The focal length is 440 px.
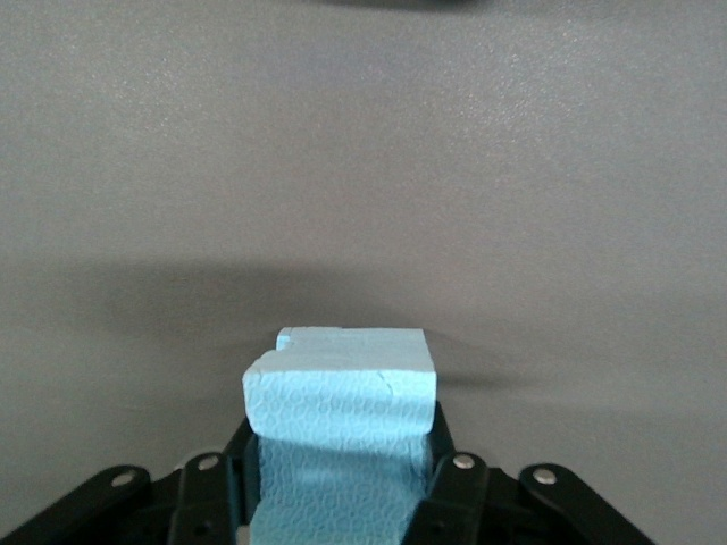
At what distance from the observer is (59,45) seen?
17.1cm

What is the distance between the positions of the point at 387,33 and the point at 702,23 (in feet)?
0.387

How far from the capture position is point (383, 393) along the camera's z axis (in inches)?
5.19

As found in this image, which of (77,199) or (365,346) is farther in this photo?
(77,199)

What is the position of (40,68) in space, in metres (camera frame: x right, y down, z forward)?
(-0.129, -0.082, 0.173)

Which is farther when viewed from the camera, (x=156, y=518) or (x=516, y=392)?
(x=516, y=392)

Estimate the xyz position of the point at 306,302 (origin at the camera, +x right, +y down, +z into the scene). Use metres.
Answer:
(-0.026, 0.012, 0.186)

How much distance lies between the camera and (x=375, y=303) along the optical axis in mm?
186

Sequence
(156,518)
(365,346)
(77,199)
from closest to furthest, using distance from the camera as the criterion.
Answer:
1. (156,518)
2. (365,346)
3. (77,199)

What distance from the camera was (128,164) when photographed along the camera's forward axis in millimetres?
178

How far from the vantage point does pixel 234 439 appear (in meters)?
0.131

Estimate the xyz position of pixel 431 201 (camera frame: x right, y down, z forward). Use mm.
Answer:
(26, -29, 178)

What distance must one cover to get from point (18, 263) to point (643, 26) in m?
0.270

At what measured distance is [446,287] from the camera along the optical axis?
0.603 ft

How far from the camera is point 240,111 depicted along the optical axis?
17.4 centimetres

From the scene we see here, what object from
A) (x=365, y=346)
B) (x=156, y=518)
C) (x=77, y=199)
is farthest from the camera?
(x=77, y=199)

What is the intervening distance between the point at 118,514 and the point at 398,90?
0.161 metres

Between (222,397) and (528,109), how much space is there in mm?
176

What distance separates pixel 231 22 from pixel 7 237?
13.1 centimetres

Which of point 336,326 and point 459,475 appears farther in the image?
point 336,326

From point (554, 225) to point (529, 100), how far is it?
0.050m

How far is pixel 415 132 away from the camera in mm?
174

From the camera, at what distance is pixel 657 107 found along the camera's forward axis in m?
0.170
